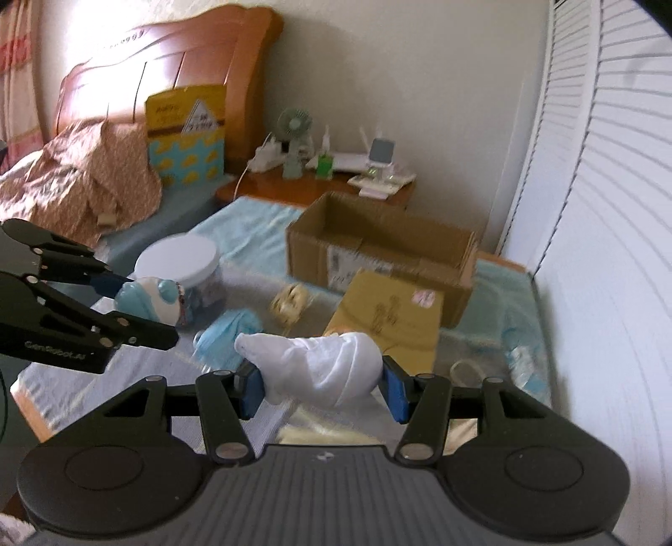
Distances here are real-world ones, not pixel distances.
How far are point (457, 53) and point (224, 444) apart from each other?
1054 mm

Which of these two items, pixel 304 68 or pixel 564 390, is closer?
pixel 564 390

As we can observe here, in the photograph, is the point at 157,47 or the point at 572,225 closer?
the point at 572,225

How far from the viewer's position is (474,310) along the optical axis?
36.9 cm

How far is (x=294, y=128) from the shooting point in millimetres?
802

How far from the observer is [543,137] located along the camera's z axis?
0.610m

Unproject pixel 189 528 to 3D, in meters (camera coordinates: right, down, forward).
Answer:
(-0.020, 0.035, 0.033)

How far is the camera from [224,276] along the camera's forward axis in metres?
0.406

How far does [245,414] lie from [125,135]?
3.199 ft

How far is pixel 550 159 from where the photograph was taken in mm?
543

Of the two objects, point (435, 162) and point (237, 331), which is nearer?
point (237, 331)

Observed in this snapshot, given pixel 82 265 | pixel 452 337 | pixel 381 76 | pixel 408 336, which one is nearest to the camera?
pixel 82 265

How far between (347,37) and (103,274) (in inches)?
39.73

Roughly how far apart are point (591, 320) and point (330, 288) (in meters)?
0.322

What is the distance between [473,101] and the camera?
75.2 cm

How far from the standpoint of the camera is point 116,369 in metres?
0.270

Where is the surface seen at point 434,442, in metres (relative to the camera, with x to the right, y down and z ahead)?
(0.023, 0.033, 0.058)

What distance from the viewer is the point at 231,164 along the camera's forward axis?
0.939 meters

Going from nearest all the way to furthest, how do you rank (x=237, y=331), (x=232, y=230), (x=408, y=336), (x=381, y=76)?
(x=408, y=336), (x=237, y=331), (x=232, y=230), (x=381, y=76)

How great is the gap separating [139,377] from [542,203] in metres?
0.811

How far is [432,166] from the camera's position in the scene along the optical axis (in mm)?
926

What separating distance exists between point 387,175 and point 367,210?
46.5 centimetres

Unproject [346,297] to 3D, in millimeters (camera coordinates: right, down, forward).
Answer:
(20, 9, 292)
